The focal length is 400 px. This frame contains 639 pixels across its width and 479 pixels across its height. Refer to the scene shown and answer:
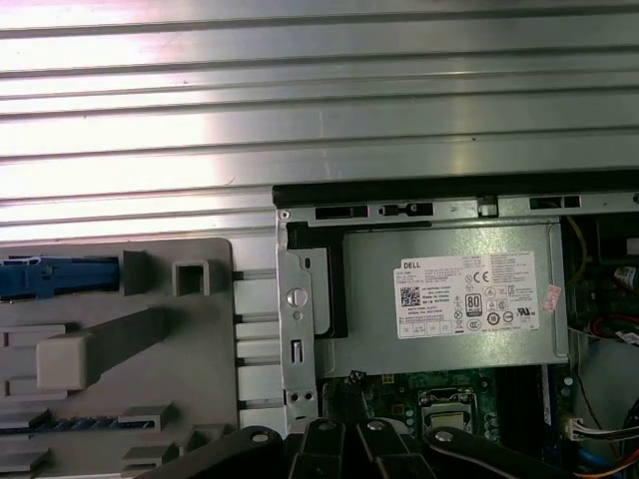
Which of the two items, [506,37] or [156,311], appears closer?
[156,311]

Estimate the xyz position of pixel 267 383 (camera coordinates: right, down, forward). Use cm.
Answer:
(-4.8, 12.9, 36.3)

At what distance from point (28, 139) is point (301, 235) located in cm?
32.6

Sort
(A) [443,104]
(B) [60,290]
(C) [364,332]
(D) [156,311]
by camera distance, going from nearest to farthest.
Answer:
(C) [364,332]
(B) [60,290]
(D) [156,311]
(A) [443,104]

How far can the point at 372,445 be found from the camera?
10.0cm

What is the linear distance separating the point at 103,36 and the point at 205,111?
4.74 inches

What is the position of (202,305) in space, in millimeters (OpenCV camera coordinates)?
(-107, 56, 360)

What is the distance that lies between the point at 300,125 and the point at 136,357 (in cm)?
26.2

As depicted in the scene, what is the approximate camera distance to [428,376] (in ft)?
1.14

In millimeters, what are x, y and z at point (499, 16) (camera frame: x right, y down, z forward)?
(174, -220, 377)

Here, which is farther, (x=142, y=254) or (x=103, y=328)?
(x=142, y=254)

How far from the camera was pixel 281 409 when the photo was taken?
1.182 ft

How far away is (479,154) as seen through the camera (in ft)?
1.23

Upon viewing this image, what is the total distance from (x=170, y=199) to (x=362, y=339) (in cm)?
24.5

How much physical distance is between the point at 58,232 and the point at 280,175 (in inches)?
8.40

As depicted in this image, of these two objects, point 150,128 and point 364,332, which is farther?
point 150,128

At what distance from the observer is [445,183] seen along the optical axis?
20.1 centimetres

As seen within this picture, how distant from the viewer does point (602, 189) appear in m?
0.20

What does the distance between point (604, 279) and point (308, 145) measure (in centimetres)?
28.8

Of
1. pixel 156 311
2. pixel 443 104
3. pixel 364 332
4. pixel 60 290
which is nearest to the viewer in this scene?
pixel 364 332

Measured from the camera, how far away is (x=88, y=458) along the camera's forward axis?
35.0 centimetres

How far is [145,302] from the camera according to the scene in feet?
1.18

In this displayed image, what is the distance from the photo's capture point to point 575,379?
354 millimetres
